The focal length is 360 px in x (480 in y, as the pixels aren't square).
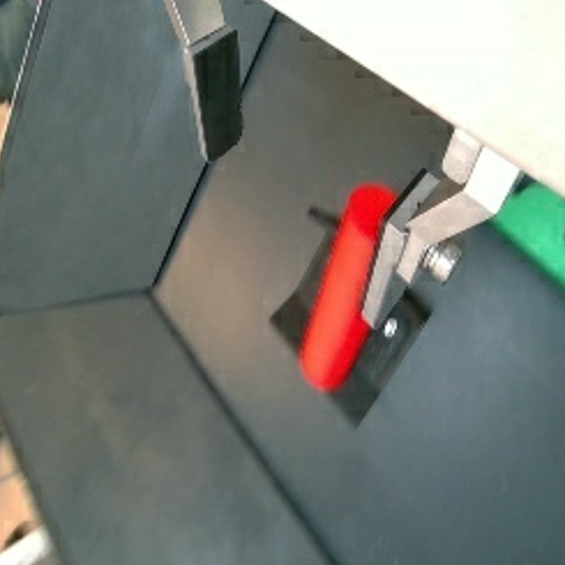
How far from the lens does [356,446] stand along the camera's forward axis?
381 millimetres

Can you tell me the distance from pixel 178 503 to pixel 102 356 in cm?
17.7

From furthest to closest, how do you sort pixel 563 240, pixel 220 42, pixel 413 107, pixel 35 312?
pixel 35 312
pixel 413 107
pixel 563 240
pixel 220 42

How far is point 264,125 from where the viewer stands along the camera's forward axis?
0.421 m

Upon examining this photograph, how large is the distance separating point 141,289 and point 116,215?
89 mm

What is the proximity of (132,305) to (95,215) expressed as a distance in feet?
0.340

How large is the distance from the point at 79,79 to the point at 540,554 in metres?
0.575

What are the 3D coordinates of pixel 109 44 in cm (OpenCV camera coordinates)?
(-19.1, -19.7, 39.0)

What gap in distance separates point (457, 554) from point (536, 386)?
139 mm

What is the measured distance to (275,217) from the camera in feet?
1.370

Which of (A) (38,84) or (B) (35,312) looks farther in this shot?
(B) (35,312)

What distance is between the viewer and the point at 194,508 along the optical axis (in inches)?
15.71

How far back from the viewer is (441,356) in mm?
343

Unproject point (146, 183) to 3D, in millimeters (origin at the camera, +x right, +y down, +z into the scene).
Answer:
(-171, -94, 448)

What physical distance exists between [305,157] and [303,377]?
184 millimetres

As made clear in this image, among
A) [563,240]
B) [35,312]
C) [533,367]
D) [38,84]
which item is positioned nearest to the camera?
[563,240]

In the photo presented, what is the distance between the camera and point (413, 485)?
0.356m

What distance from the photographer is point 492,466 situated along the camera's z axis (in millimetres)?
326

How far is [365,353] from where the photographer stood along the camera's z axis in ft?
1.207

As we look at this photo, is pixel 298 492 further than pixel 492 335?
Yes

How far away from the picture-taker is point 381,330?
0.360 meters

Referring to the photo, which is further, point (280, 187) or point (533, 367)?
point (280, 187)

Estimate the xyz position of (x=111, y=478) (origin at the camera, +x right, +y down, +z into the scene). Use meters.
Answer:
(-0.195, 0.169, 0.406)
